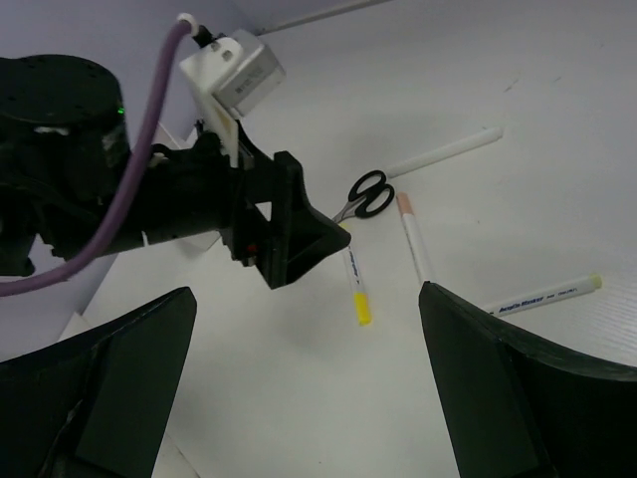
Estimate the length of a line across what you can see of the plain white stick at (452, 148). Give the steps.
Actual size ≈ 12.3 cm
Endpoints: (385, 173), (502, 131)
Size in the image = √((502 - 385)² + (173 - 131)²) = 124 px
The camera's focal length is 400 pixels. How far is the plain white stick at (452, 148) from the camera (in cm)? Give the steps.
Distance = focal length × actual size / size in the image = 400 × 12.3 / 124 = 39.7 cm
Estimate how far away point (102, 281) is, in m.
0.794
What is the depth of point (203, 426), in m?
0.440
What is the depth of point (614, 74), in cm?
33.9
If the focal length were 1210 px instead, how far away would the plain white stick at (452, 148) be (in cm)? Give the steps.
Distance = focal length × actual size / size in the image = 1210 × 12.3 / 124 = 120.0 cm
